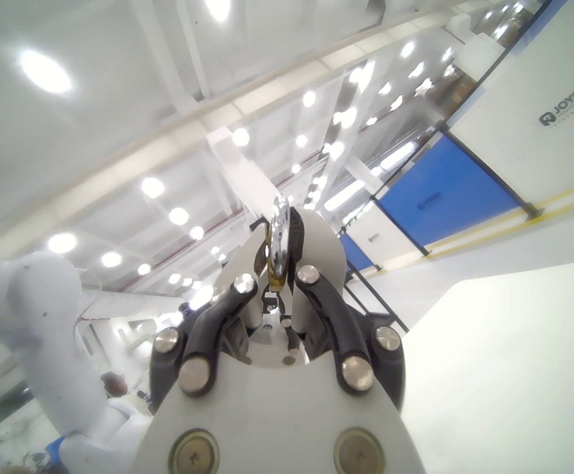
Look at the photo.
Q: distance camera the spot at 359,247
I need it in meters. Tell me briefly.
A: I'd estimate 4.14 m.
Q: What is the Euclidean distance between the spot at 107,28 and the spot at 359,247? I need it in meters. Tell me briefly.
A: About 4.94 m apart.
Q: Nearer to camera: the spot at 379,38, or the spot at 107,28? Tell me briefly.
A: The spot at 107,28.
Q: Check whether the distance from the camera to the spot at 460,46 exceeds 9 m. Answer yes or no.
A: no
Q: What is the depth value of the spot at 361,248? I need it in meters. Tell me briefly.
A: 4.12 m, roughly.
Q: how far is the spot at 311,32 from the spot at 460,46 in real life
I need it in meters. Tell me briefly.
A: About 4.24 m, straight-line.
